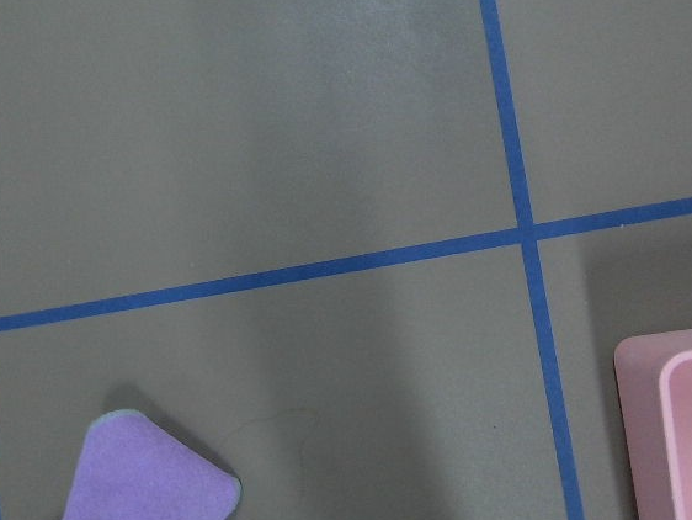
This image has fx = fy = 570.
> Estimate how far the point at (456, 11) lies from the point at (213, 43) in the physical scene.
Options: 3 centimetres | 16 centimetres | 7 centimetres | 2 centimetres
16 centimetres
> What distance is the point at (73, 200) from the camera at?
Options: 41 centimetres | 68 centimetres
41 centimetres
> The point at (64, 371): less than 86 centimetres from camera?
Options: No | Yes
Yes
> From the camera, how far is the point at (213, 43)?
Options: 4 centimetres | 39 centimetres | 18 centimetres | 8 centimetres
39 centimetres
